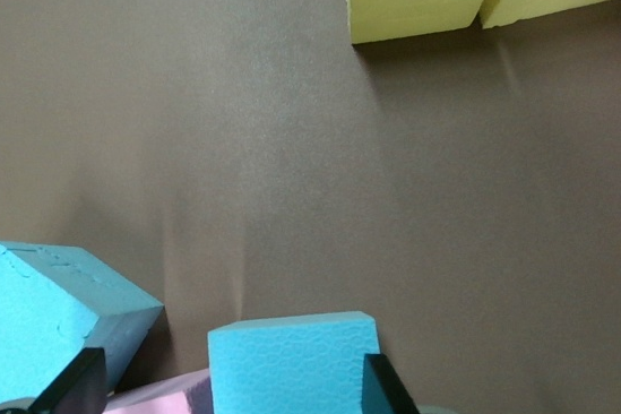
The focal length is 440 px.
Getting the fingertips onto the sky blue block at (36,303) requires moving 3 inches to the left, 1 inch up and 0 inches forward.
